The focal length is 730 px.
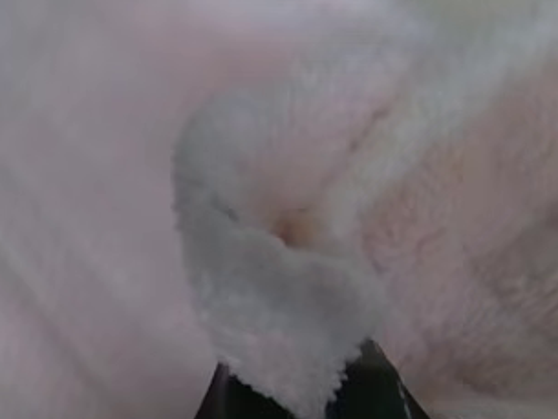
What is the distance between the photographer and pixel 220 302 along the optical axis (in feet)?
0.234

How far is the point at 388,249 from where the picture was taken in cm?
9.6

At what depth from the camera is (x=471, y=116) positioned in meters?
0.100

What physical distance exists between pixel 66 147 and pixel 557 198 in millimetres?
84

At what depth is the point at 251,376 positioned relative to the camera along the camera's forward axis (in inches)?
2.69

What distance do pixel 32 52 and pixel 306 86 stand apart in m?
0.074

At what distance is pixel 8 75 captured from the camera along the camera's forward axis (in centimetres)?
14.9

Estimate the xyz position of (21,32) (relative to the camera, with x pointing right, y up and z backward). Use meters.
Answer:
(-0.055, 0.038, -0.157)

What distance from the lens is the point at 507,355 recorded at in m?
0.093

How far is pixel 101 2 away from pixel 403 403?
4.84 inches

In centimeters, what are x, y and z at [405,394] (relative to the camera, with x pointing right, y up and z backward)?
(1.2, -1.8, -6.9)

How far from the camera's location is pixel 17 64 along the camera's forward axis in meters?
0.151

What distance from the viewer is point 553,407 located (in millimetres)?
86

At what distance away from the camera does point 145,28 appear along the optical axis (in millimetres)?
152

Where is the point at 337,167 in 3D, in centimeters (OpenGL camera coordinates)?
(0.8, 0.5, -10.0)

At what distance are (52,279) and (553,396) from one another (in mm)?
78
